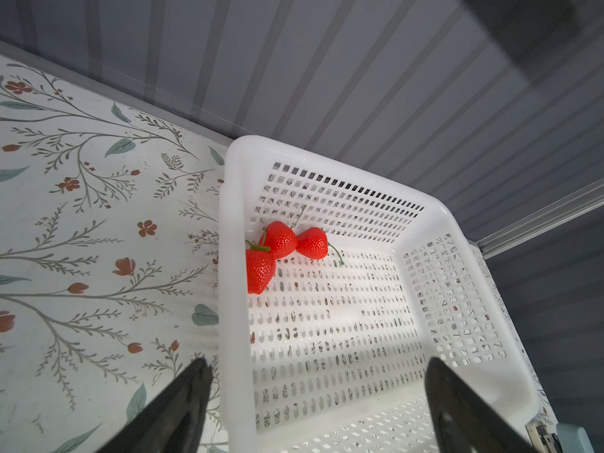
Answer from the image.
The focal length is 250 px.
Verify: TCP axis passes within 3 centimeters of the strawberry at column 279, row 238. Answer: No
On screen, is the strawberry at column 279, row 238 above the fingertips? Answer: Yes
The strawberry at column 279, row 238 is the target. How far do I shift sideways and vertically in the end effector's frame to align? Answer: Left 3.8 centimeters; down 4.6 centimeters
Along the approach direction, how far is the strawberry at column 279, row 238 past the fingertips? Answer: Around 17.6 centimeters
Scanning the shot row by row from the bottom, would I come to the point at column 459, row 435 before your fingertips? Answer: Yes
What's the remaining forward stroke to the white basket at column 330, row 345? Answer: Around 13.9 centimeters
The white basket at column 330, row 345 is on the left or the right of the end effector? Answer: Right
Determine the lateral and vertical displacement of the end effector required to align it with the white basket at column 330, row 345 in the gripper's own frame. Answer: Right 1.7 centimeters; down 15.6 centimeters
